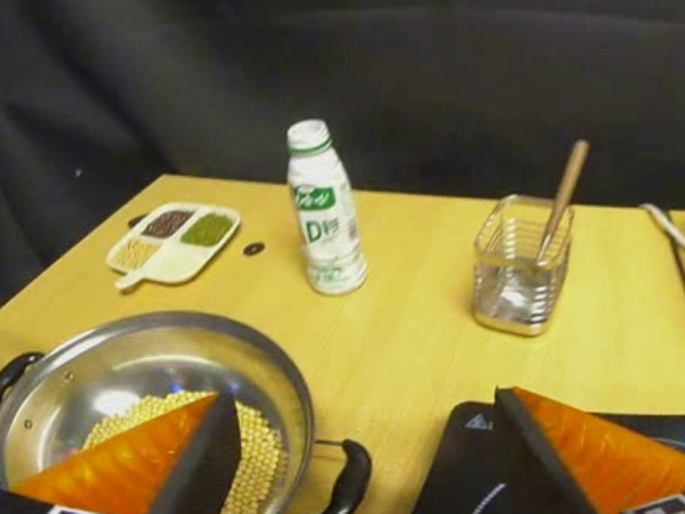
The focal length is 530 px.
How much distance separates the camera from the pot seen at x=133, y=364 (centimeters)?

46.6 centimeters

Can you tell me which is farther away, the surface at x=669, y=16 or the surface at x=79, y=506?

the surface at x=669, y=16

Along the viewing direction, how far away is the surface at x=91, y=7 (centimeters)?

67.6 centimeters

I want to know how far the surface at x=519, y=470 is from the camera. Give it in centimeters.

12.5 centimeters

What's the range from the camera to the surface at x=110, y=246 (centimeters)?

74.7 centimeters

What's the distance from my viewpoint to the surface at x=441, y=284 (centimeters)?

56.6 centimeters

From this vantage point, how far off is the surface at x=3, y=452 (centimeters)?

34.8 centimeters

